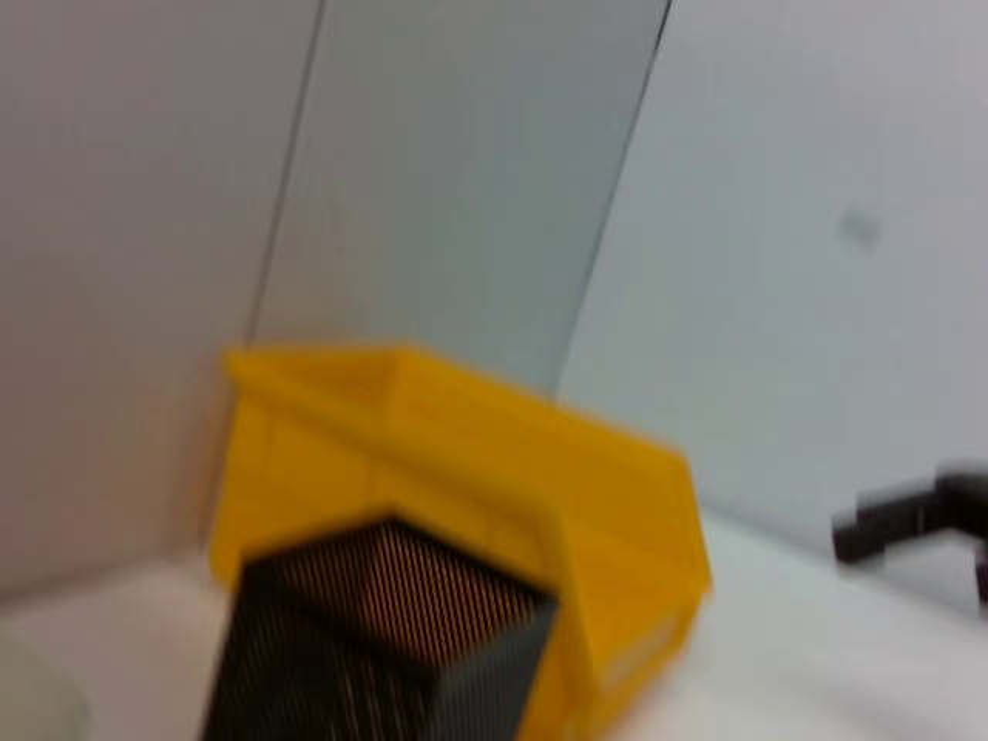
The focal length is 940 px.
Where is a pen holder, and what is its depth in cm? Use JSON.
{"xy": [369, 633], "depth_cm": 25.5}
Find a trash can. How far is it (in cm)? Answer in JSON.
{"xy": [462, 463], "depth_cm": 37.8}
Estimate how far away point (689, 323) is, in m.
0.78
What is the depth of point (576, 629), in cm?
35.3
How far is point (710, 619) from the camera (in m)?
0.60
